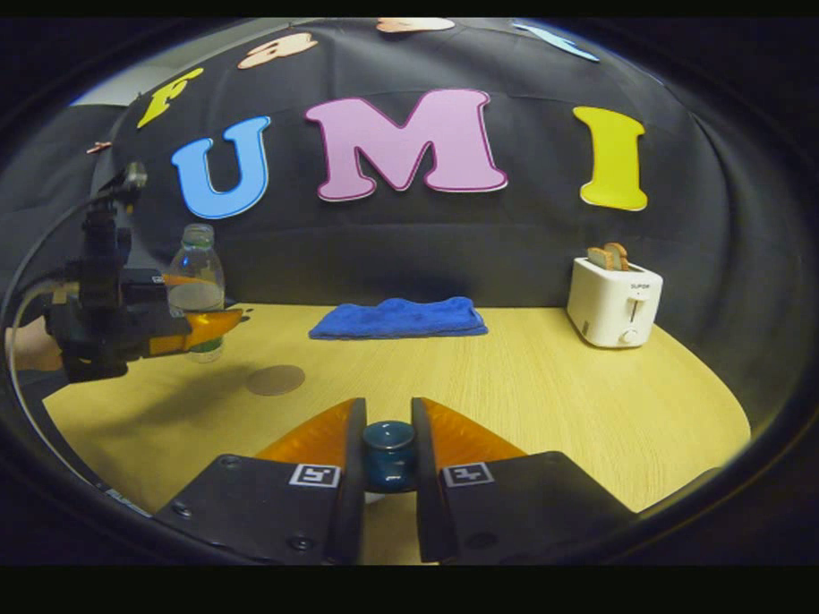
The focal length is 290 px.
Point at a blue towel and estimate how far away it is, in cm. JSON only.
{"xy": [398, 319], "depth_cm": 57.2}
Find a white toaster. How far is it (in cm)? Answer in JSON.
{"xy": [613, 297], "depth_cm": 34.9}
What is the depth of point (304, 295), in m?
0.714
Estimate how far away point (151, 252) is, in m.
0.736
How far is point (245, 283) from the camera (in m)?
0.736
